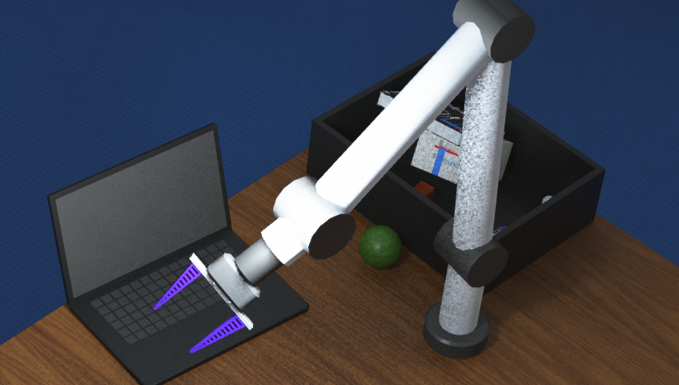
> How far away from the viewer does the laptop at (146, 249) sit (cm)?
361
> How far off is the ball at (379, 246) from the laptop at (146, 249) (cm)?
38
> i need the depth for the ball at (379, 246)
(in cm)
365
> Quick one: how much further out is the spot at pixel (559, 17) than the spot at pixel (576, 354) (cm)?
193
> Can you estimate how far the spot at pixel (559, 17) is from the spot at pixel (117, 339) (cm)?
230
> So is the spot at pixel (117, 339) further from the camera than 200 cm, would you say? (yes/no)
yes
